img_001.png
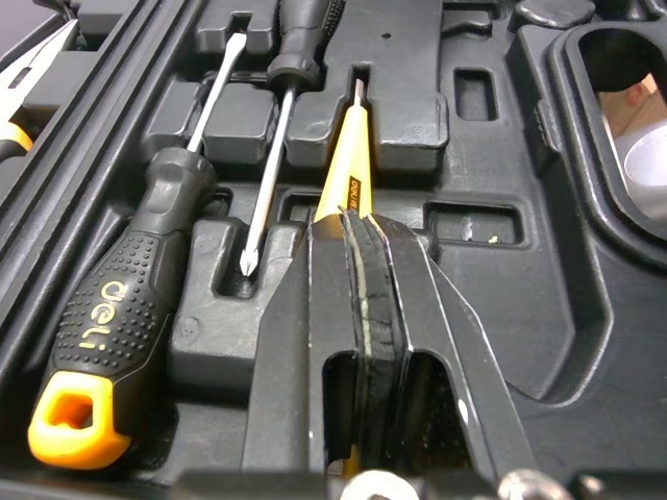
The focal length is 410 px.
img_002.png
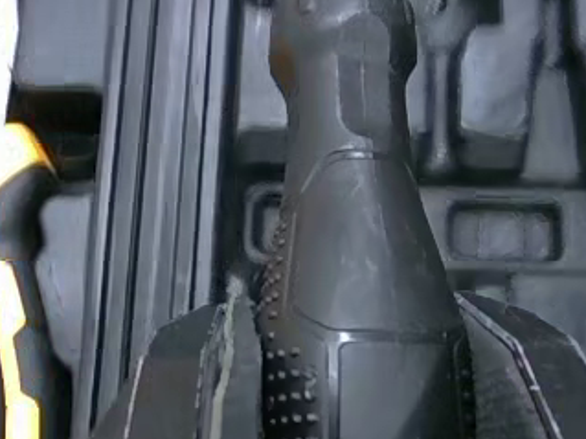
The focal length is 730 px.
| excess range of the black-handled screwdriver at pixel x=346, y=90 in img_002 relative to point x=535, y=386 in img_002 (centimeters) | 2.8 |
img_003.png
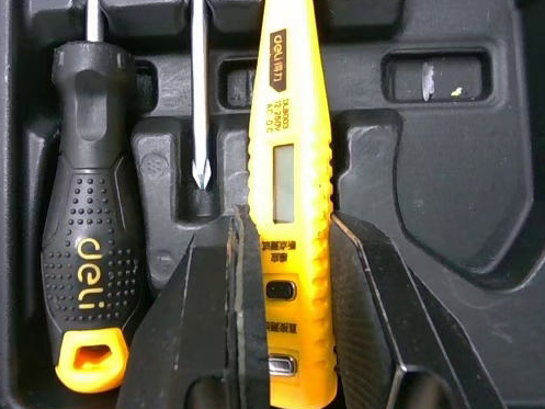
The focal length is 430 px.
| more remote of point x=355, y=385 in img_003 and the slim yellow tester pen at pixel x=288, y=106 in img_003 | slim yellow tester pen at pixel x=288, y=106 in img_003 |
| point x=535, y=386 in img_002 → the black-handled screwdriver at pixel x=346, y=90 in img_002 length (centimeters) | 4.6 |
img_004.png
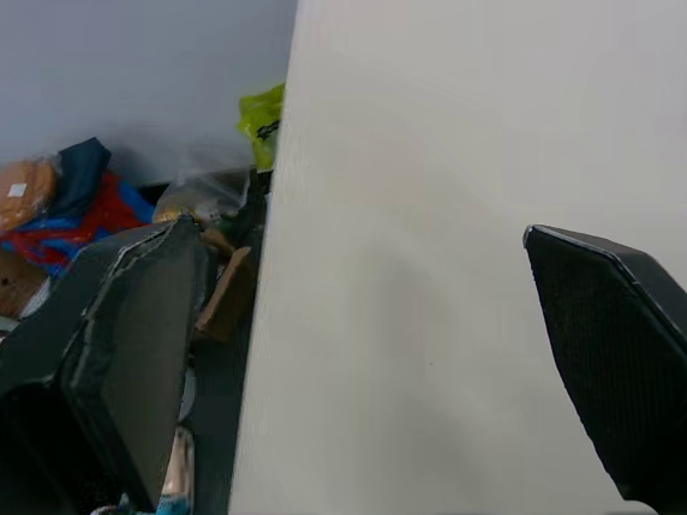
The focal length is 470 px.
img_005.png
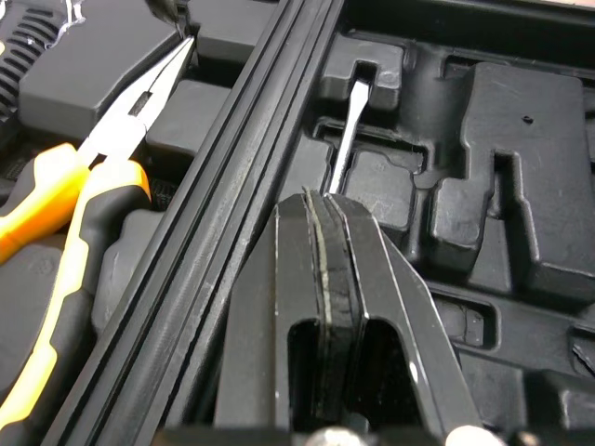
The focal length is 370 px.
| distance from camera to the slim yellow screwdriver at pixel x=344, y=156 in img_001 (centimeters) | 10.9 |
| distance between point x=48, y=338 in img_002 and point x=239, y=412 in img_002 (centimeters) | 8.7 |
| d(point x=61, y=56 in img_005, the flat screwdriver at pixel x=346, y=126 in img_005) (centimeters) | 10.8 |
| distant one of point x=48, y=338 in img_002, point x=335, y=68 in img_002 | point x=48, y=338 in img_002 |
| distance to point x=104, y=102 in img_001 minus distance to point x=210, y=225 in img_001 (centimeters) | 2.0 |
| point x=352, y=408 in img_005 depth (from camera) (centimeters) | 6.4 |
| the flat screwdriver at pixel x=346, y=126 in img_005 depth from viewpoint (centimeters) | 12.6 |
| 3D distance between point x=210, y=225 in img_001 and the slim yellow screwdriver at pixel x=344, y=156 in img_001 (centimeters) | 4.0 |
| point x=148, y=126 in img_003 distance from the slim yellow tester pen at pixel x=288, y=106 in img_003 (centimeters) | 3.8 |
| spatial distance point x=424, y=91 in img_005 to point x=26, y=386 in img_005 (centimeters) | 15.2 |
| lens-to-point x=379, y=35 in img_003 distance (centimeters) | 10.7 |
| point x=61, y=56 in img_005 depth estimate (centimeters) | 13.5 |
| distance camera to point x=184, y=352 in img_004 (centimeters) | 8.6 |
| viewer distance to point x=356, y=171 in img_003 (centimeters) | 10.4 |
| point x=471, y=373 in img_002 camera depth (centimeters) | 7.9 |
